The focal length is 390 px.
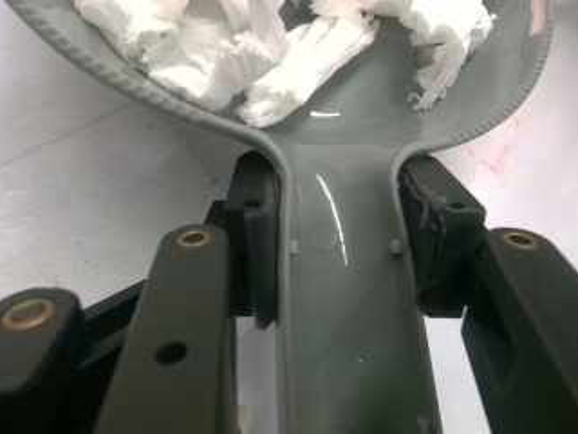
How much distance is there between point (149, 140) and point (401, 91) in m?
0.091

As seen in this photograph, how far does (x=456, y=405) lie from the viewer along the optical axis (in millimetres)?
137

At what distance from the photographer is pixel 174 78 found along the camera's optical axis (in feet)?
0.313

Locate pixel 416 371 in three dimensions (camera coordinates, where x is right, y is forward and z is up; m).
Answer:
(0.024, 0.073, -0.029)

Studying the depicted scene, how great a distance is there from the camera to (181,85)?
0.096 m

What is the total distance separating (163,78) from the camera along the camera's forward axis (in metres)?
0.095

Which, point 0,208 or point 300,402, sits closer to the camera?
point 300,402

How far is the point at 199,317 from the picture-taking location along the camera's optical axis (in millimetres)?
58

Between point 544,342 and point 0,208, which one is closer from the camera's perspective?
point 544,342

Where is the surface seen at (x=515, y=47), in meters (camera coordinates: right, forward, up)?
(0.072, 0.120, 0.054)

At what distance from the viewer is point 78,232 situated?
126 millimetres

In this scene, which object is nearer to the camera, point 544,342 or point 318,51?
point 544,342

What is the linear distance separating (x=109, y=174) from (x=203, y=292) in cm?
9.1

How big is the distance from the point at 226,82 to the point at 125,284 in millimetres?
70

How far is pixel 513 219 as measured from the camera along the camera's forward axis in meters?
0.178

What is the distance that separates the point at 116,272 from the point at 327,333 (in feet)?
0.254

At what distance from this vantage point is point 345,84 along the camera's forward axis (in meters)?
0.123
